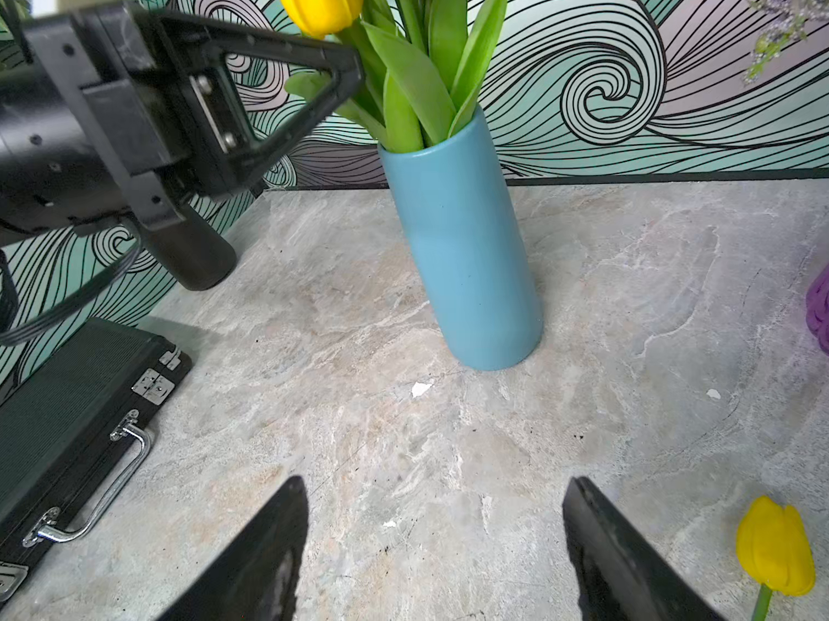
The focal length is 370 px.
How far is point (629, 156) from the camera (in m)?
0.49
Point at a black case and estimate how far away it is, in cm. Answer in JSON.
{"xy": [33, 461], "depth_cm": 39.5}
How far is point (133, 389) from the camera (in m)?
0.45
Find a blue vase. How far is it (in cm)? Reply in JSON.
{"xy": [445, 182], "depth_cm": 23.2}
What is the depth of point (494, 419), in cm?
33.7
